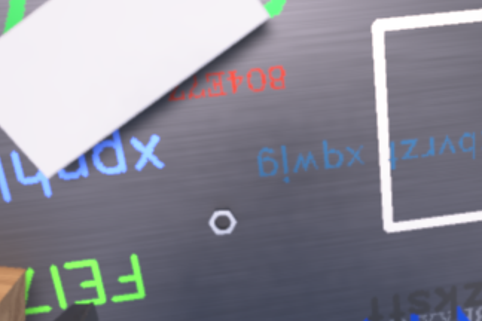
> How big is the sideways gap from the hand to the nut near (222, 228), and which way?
From here, 1.8 inches to the left.
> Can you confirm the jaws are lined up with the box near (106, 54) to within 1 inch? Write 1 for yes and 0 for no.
0
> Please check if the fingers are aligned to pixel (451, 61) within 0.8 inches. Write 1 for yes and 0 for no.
0
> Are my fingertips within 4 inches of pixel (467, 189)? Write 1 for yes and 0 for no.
0
